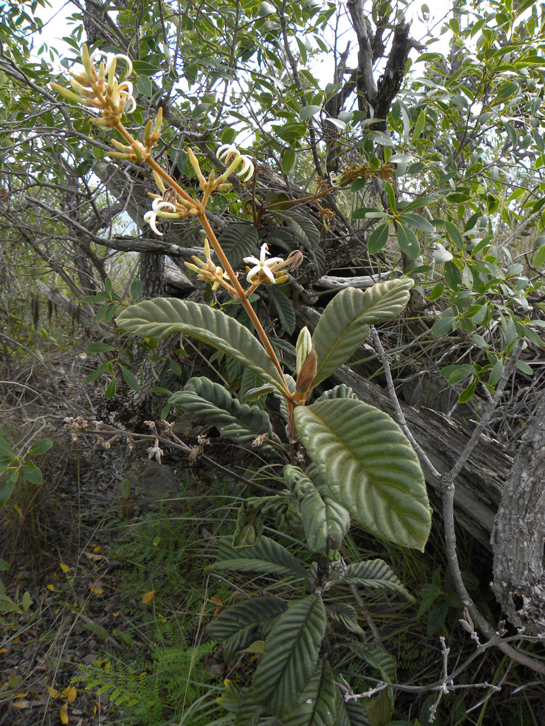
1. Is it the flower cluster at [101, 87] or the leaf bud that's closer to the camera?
The flower cluster
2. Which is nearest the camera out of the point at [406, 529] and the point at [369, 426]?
The point at [406, 529]
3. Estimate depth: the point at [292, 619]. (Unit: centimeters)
67 centimeters
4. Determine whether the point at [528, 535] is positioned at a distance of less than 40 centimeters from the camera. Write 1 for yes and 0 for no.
0
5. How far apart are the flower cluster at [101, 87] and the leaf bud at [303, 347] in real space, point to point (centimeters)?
32 centimeters
